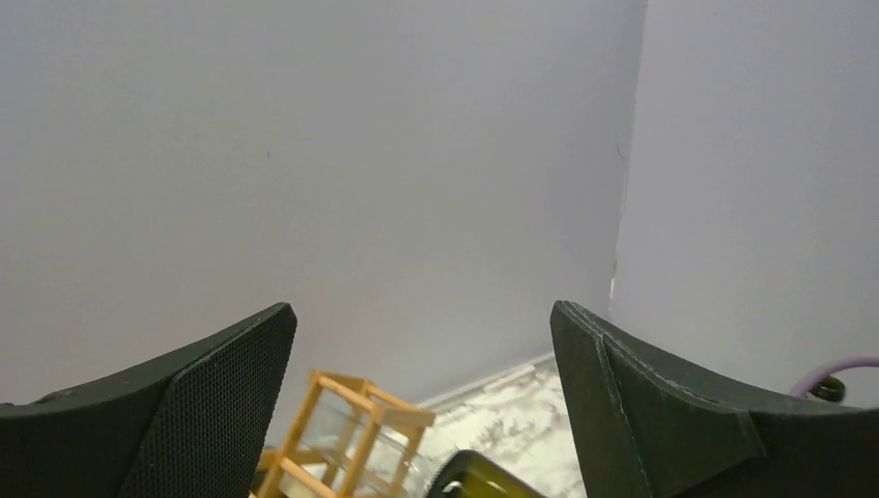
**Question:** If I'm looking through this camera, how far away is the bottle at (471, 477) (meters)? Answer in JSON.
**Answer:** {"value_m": 0.335}

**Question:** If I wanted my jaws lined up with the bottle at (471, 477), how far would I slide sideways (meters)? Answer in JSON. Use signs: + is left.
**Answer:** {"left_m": -0.028}

